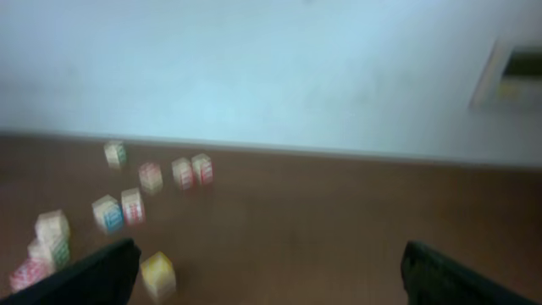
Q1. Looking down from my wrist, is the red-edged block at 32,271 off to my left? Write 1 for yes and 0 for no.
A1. 1

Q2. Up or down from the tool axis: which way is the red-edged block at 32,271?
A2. down

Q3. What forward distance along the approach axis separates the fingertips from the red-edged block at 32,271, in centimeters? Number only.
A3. 18.4

